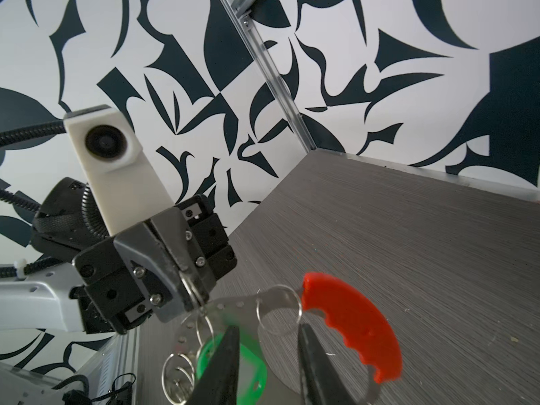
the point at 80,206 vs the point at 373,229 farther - the point at 373,229
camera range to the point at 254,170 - 72 centimetres
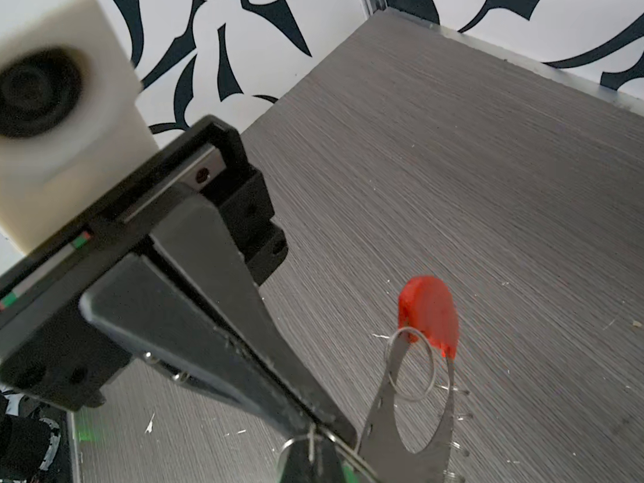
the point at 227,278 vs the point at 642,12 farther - the point at 642,12
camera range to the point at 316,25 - 68 centimetres
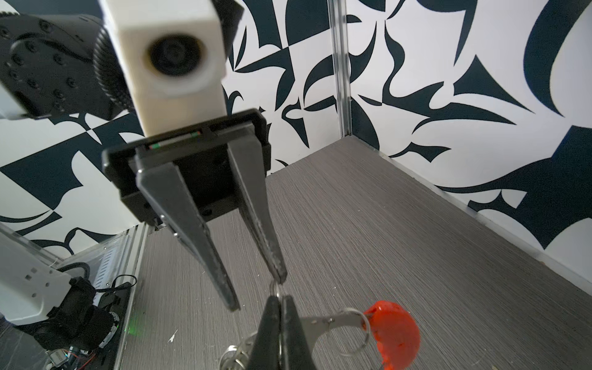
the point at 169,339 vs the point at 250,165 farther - the point at 169,339
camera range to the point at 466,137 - 39 centimetres
